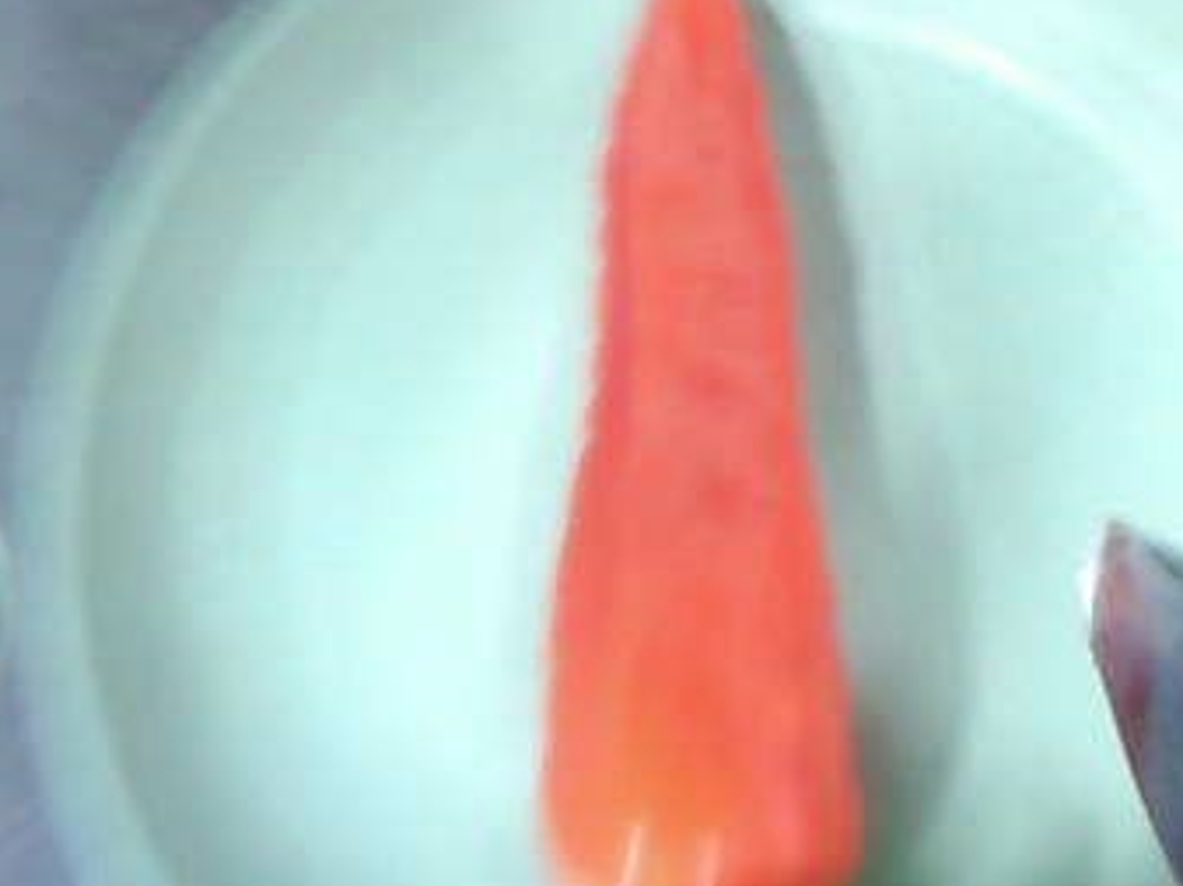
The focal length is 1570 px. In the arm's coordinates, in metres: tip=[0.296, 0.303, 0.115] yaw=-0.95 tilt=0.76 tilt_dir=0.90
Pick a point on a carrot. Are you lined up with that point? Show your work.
Carrot: at (705, 478)
Where the gripper would land if lowered straight down: (677, 645)
Gap right in the picture ≈ 0.003 m
Gap up in the picture ≈ 0.020 m
Picture right, in the arm's axes = (cos(yaw), sin(yaw)) = (cos(-0.95), sin(-0.95)) = (0.582, -0.813)
Picture up, in the arm's axes = (-sin(yaw), cos(yaw)) = (0.813, 0.582)
Move = gap right · picture right + gap up · picture up = 0.003 · (0.582, -0.813) + 0.020 · (0.813, 0.582) = (0.018, 0.009) m
New position = tip + move = (0.296, 0.303) + (0.018, 0.009) = (0.314, 0.312) m
Distance to move = √(0.018² + 0.009²) = 0.02012 m
Lined up (within 0.02 m)? 0.02012 ≥ 0.02, so no
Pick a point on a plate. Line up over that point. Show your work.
Plate: at (316, 443)
Where the gripper would land if lowered straight down: (677, 645)
Gap right in the picture ≈ -0.063 m
Gap up in the picture ≈ 0.035 m
Picture right, in the arm's axes = (cos(yaw), sin(yaw)) = (cos(-0.95), sin(-0.95)) = (0.582, -0.813)
Picture up, in the arm's axes = (-sin(yaw), cos(yaw)) = (0.813, 0.582)
Move = gap right · picture right + gap up · picture up = -0.063 · (0.582, -0.813) + 0.035 · (0.813, 0.582) = (-0.008, 0.072) m
New position = tip + move = (0.296, 0.303) + (-0.008, 0.072) = (0.288, 0.375) m
Distance to move = √((-0.008)² + 0.072²) = 0.072 m
Already lined up (within 0.02 m)? 0.072 ≥ 0.02, so no
